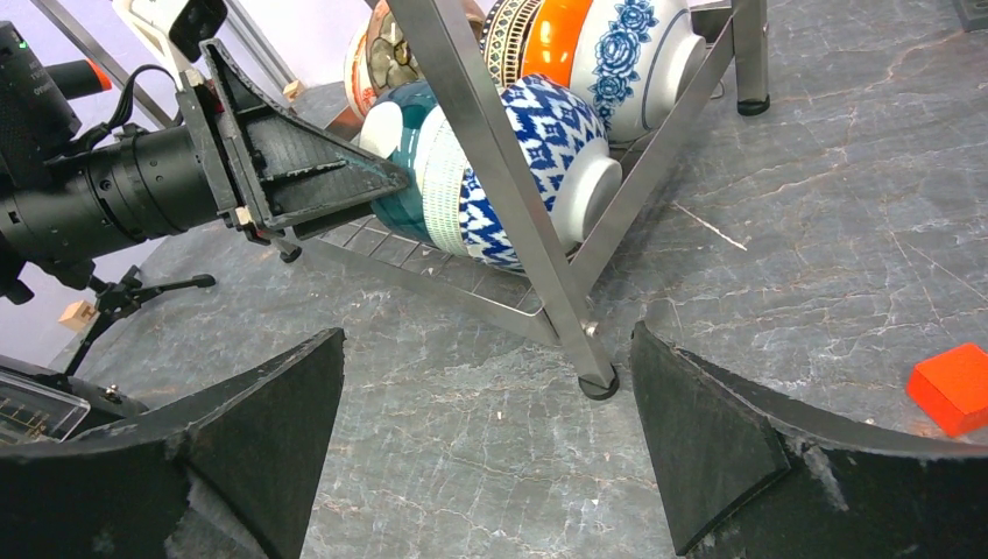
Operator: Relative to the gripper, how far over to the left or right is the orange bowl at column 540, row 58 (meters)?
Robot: I'd say 0.032 m to the right.
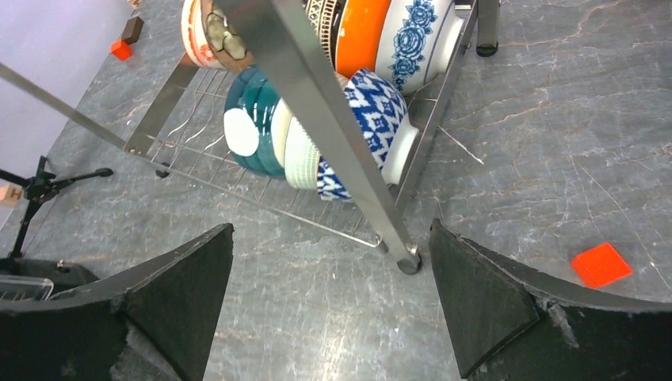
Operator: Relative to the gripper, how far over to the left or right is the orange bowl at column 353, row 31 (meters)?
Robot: I'd say 0.018 m to the right.
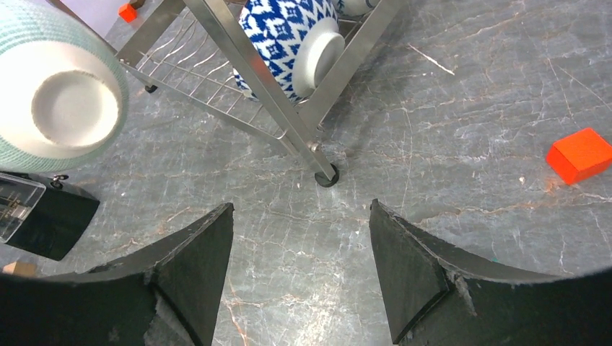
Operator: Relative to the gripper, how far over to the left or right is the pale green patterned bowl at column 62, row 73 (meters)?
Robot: I'd say 0.133 m to the left.
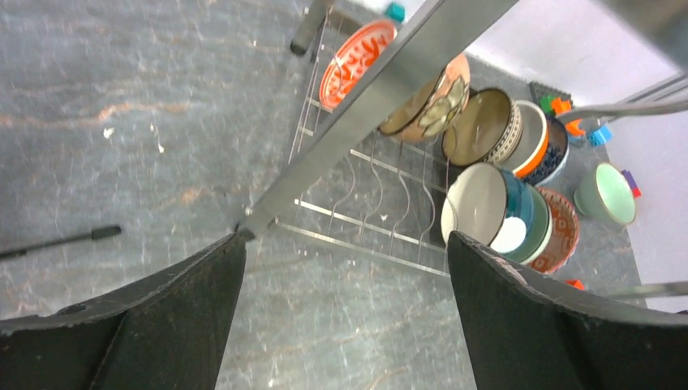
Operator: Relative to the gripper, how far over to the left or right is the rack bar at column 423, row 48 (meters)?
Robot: I'd say 0.034 m to the right.
